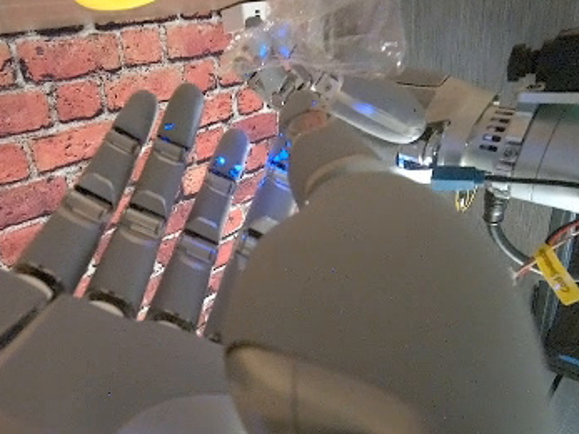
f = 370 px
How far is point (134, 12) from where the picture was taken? 60.3 centimetres
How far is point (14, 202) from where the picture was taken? 55.0 centimetres
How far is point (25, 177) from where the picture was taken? 55.9 centimetres
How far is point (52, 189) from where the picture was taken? 59.7 centimetres
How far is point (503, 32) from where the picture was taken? 170.1 centimetres
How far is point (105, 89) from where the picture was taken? 64.7 centimetres
